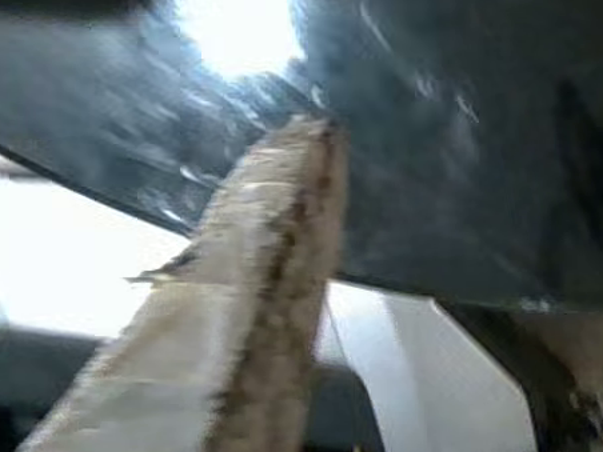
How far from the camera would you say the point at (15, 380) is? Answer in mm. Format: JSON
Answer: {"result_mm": 661}
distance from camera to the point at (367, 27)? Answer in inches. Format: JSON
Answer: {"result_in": 11.0}
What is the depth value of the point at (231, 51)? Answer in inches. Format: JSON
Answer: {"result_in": 11.9}
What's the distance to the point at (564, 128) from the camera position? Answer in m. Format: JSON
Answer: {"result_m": 0.256}
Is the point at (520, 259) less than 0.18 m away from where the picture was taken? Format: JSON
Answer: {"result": false}
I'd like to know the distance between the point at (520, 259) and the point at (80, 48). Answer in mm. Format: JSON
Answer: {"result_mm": 171}
